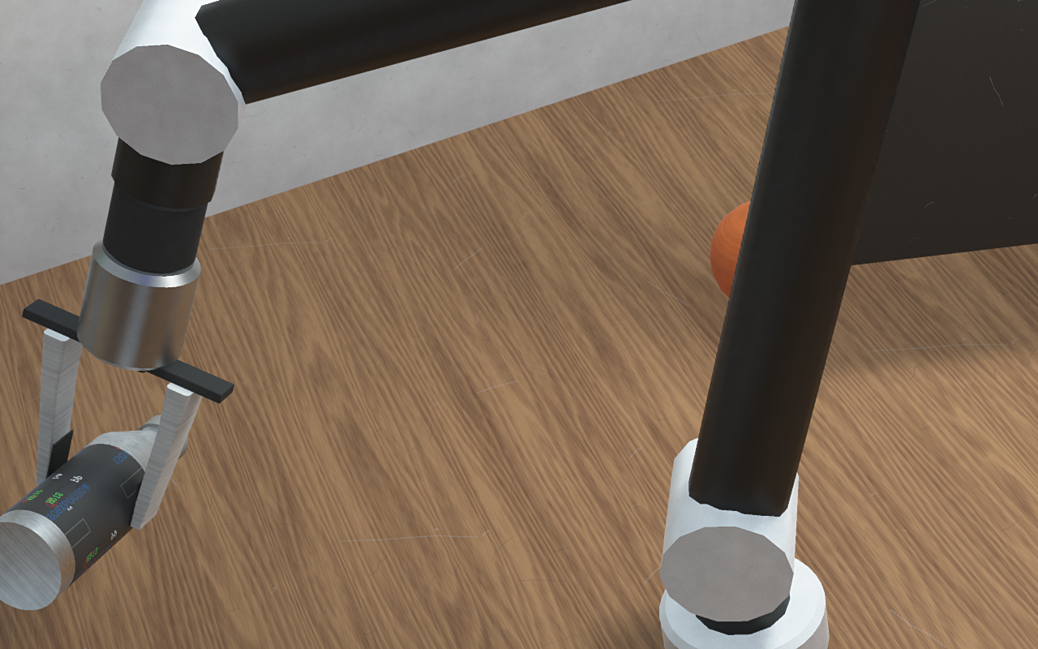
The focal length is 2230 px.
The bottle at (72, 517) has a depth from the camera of 1.2 meters.
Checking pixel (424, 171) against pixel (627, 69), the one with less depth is pixel (424, 171).
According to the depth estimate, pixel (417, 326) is 1.6 meters from the camera.
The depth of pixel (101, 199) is 2.0 meters.
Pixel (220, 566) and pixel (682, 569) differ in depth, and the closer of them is pixel (682, 569).
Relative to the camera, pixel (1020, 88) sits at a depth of 1.3 meters.
